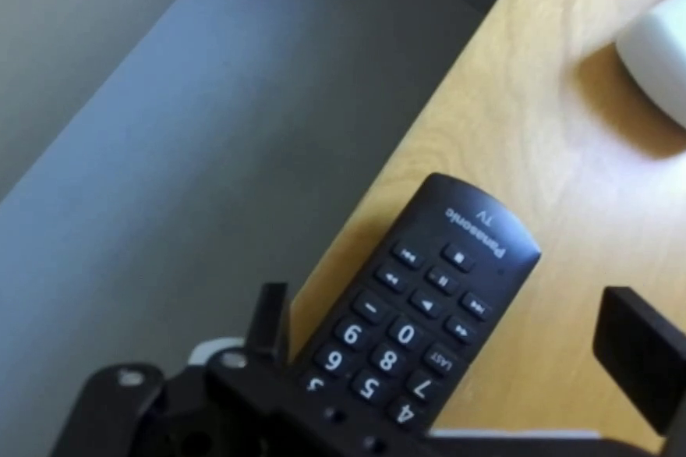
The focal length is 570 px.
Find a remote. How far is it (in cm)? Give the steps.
Pixel: (391, 348)
Edge pixels: (361, 267), (480, 349)
Apparent size = √((480 − 361)² + (349 − 267)²) = 145 px
True size ≈ 4.8 cm
Distance from the camera = focal length × true size / apparent size = 570 × 4.8 / 145 = 18.9 cm
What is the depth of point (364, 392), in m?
0.18
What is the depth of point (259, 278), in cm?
44.0
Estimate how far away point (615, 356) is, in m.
0.15
